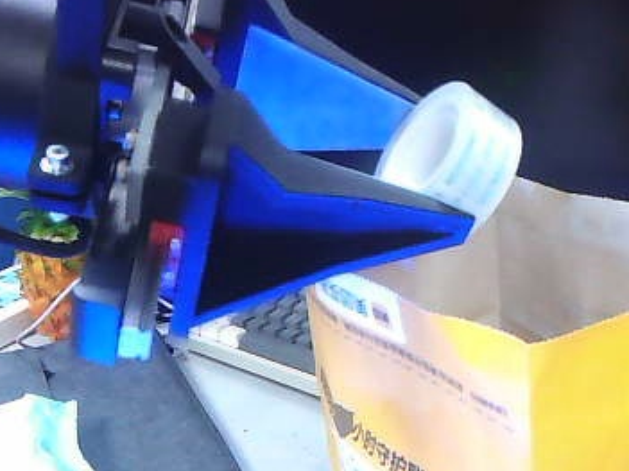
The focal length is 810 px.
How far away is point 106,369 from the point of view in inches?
27.75

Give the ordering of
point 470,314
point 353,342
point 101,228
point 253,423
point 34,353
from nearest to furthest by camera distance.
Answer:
point 101,228 < point 353,342 < point 470,314 < point 253,423 < point 34,353

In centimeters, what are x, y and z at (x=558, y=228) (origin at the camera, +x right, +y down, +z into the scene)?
(9.5, -0.3, 31.4)

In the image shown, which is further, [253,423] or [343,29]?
[253,423]

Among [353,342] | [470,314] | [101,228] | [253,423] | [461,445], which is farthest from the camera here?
[253,423]

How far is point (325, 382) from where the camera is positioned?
1.023 feet

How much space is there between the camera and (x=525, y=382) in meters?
0.211

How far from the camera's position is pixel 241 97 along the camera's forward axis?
0.676ft

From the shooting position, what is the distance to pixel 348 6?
0.554 meters

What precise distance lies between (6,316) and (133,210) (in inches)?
26.90

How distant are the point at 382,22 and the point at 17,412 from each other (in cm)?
37.0

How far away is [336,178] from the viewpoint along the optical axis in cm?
20.7

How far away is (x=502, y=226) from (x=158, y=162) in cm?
19.2

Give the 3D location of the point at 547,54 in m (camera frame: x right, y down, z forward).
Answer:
(0.138, -0.107, 0.483)

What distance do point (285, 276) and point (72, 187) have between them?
2.27 inches

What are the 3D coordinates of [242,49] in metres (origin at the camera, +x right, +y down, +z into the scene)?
(-0.022, -0.059, 0.263)

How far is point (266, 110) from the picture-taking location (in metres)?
0.274

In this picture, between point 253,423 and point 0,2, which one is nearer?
point 0,2

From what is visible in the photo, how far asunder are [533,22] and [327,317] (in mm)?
275

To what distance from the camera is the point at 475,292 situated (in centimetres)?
33.7

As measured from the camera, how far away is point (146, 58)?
20.7cm

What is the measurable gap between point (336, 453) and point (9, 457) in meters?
0.298

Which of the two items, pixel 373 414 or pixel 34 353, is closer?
pixel 373 414
